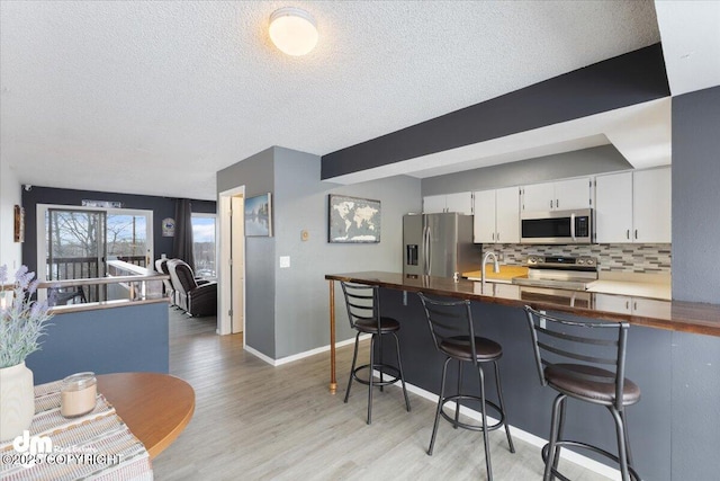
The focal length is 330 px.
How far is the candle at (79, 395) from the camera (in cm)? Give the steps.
Opposite edges: (78, 372), (78, 417)
True size ~ 15.0 cm
Size in pixels = 417 - 372 = 45 px
Distance = focal length * true size / size in pixels = 330 * 15.0 / 45 = 110.0 cm
